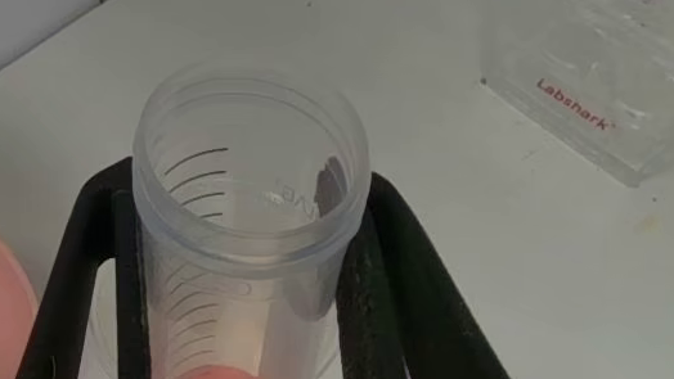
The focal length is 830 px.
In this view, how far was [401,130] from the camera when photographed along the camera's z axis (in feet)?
1.380

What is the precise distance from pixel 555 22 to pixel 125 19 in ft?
0.736

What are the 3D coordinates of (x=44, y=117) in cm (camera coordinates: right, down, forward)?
(-14.9, -3.7, 40.5)

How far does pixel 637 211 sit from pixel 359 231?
32.1 centimetres

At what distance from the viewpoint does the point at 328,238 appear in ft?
0.352

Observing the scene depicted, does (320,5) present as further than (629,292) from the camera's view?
Yes

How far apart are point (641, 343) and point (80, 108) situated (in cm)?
27.7

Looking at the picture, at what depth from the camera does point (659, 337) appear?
377mm

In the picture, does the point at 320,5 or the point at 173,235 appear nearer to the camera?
the point at 173,235

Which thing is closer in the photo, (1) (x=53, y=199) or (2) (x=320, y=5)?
(1) (x=53, y=199)

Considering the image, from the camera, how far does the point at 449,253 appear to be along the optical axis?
388mm

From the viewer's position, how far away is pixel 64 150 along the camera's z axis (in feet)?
1.299

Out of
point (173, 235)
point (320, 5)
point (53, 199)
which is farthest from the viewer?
point (320, 5)

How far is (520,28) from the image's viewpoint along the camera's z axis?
458 mm

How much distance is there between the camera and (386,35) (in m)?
0.451

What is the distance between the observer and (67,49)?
1.403 ft

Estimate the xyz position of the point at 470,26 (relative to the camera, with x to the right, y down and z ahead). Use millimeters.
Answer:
(66, -85, 458)

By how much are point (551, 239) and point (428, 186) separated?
0.058 meters

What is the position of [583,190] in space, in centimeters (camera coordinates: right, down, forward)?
(10.9, 0.1, 41.1)

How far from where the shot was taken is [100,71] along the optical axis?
1.388 ft

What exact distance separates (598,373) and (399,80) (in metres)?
0.167

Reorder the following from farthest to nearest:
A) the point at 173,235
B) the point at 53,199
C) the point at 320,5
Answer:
the point at 320,5, the point at 53,199, the point at 173,235
